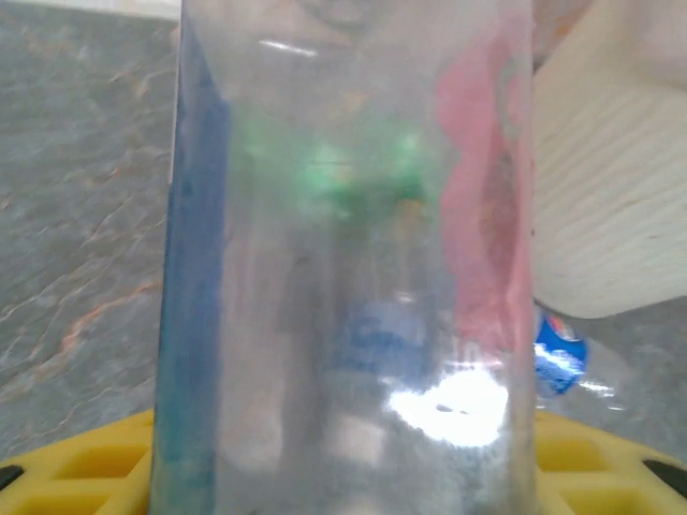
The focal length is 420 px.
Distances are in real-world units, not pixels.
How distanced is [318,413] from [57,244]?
262mm

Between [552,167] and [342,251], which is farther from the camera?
[552,167]

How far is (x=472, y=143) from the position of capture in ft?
0.22

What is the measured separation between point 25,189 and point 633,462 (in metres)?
0.33

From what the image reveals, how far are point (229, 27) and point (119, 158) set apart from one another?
0.27 metres

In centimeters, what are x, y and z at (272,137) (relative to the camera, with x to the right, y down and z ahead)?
(-1.0, -1.8, 6.5)

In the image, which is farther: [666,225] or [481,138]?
[666,225]

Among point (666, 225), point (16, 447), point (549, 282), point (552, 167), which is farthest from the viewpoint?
point (549, 282)

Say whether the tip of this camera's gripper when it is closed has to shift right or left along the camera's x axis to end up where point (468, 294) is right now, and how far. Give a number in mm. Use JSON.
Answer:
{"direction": "right", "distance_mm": 19}

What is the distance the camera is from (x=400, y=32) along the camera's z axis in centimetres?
6.9

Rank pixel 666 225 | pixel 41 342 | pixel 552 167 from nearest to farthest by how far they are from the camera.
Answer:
1. pixel 41 342
2. pixel 666 225
3. pixel 552 167

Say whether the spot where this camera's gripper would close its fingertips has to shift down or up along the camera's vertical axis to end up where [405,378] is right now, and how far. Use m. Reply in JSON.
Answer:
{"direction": "up", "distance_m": 0.017}

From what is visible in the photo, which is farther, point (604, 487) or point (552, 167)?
point (552, 167)

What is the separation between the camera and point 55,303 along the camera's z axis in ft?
0.80

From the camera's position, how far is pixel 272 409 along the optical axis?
0.200 ft

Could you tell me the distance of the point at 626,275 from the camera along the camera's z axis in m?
0.31

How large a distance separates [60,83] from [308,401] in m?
0.35

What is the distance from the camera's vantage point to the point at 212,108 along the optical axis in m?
0.06

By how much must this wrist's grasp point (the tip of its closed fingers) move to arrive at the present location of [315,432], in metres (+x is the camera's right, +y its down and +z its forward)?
(-0.005, -0.009, -0.033)

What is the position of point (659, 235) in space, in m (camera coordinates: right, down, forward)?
(0.210, -0.015, 0.273)

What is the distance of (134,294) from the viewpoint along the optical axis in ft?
0.86

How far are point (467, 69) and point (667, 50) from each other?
0.22 meters

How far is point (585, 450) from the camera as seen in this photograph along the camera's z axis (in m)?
0.07

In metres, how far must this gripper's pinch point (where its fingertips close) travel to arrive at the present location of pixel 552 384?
0.25

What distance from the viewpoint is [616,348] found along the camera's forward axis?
39.3 cm

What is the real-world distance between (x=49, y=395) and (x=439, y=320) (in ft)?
0.79

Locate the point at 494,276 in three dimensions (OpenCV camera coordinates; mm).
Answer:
(24, 3, 66)
